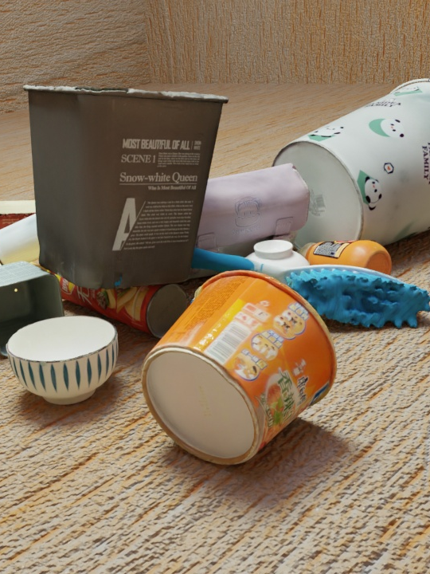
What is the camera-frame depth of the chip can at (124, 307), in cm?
94.5
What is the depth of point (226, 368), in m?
0.589
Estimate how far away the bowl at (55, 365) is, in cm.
76.9
